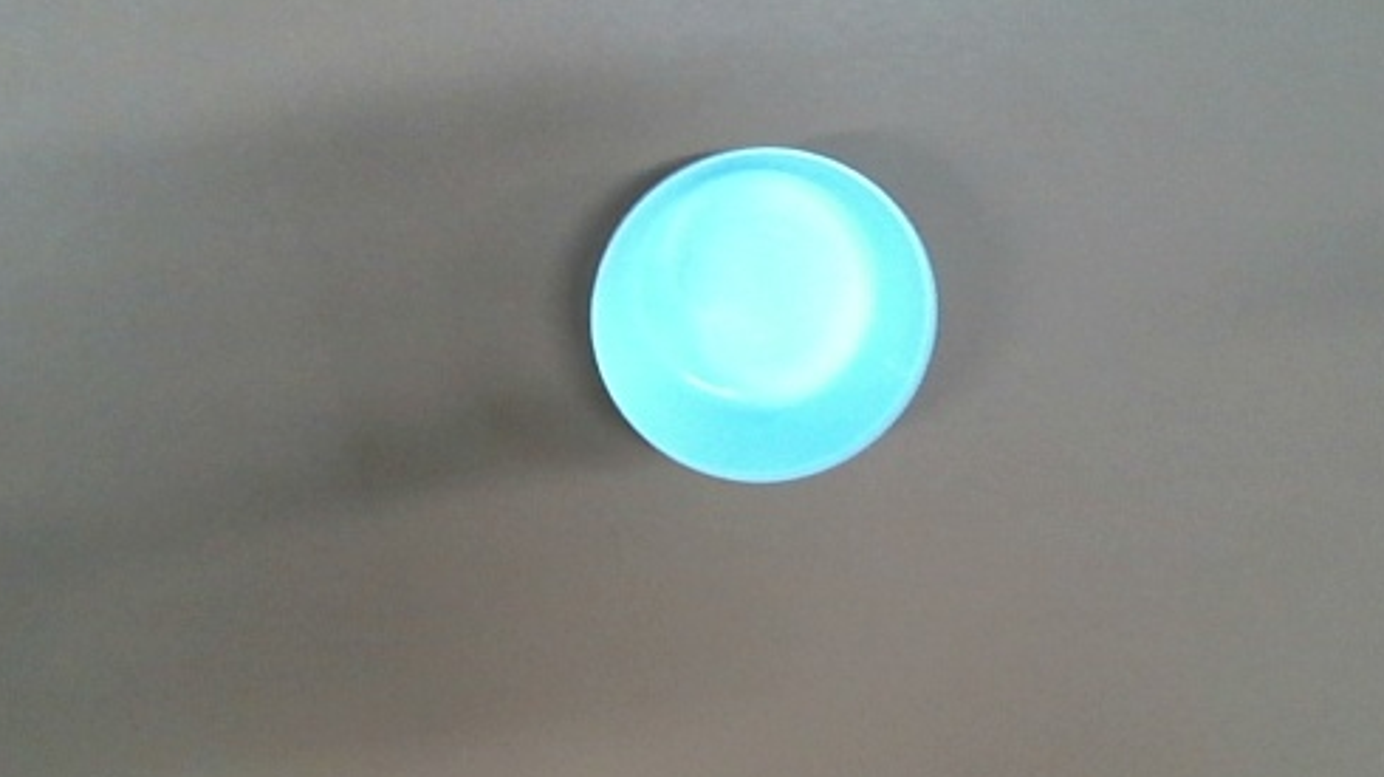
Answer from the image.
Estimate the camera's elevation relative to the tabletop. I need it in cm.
About 40.9 centimeters.

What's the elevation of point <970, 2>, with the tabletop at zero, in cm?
About 0.0 centimeters.

